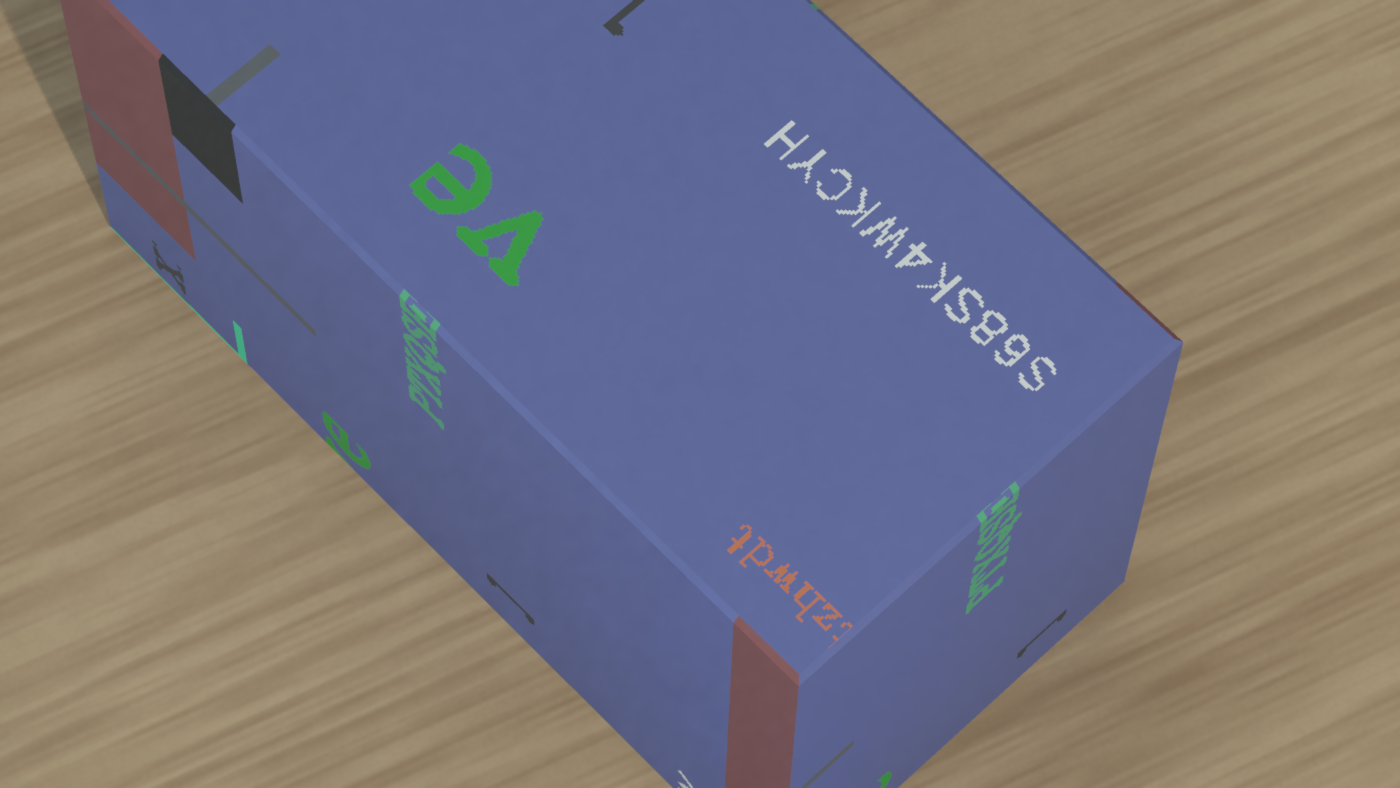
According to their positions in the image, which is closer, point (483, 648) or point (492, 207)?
point (492, 207)

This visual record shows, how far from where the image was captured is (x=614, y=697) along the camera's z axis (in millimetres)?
603

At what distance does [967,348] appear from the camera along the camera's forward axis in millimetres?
554

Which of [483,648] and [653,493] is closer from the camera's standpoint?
[653,493]

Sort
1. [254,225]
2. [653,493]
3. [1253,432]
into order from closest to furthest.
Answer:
1. [653,493]
2. [254,225]
3. [1253,432]

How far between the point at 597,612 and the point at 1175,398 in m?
0.095

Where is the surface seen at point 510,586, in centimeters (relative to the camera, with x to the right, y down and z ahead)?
(-2.4, 2.4, 60.6)

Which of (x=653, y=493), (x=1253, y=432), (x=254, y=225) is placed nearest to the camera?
(x=653, y=493)

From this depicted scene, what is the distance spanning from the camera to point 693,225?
22.06 inches

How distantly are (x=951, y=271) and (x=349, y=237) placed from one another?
70 mm

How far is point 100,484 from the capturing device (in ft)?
2.059

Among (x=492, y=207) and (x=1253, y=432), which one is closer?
(x=492, y=207)

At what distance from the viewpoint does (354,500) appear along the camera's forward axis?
2.057ft

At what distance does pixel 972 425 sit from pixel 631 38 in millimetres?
64

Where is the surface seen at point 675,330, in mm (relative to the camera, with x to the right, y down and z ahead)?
(-3, -7, 555)

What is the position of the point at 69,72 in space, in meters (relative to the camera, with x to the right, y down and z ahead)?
(-0.086, -0.044, 0.653)

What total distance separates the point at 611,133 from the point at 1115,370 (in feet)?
0.216

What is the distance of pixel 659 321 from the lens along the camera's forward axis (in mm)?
555

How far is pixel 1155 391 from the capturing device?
563 millimetres

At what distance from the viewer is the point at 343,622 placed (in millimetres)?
620

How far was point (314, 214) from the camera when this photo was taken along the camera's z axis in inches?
22.11

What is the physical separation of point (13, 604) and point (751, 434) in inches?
4.74

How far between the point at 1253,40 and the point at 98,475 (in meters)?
0.168
